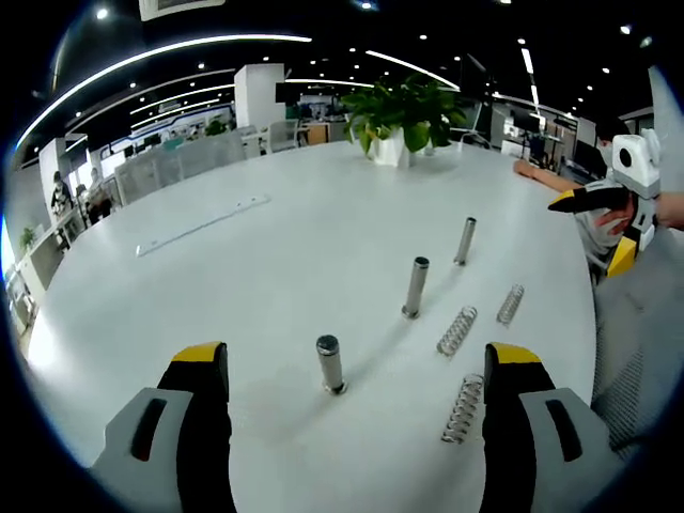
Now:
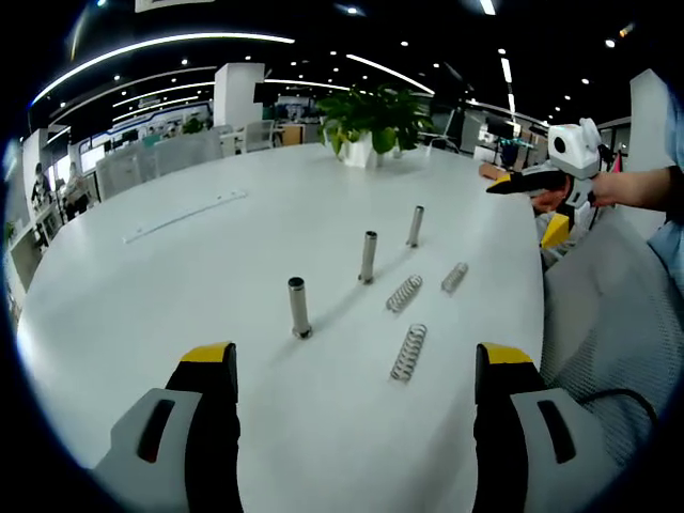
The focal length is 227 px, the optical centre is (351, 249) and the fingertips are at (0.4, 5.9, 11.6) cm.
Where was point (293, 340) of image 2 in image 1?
[324, 395]
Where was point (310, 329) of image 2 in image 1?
[344, 383]
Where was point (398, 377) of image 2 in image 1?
[451, 441]
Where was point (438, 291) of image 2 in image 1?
[493, 323]
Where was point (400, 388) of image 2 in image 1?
[452, 451]
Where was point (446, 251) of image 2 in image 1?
[496, 269]
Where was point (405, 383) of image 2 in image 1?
[458, 446]
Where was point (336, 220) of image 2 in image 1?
[369, 231]
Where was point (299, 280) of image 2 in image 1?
[330, 337]
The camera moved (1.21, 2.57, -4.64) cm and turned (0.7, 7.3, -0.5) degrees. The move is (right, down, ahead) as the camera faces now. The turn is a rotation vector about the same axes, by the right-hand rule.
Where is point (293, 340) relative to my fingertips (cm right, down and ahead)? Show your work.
In image 1: (324, 395)
Lens distortion: too large to triangulate
Estimated depth ≈ 17.2 cm
Right of the camera ≈ -4.8 cm
Down from the camera ≈ 7.5 cm
Offset = (right, down, depth) - fingertips = (-4.8, 7.5, 17.2) - (0.4, 5.9, 11.6) = (-5.2, 1.6, 5.6) cm
Would closing now pinch that exact spot? no
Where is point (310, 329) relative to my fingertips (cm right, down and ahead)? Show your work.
In image 1: (344, 383)
Lens distortion: too large to triangulate
Estimated depth ≈ 18.1 cm
Right of the camera ≈ -3.5 cm
Down from the camera ≈ 6.8 cm
Offset = (right, down, depth) - fingertips = (-3.5, 6.8, 18.1) - (0.4, 5.9, 11.6) = (-3.9, 0.9, 6.5) cm
Would closing now pinch that exact spot? no
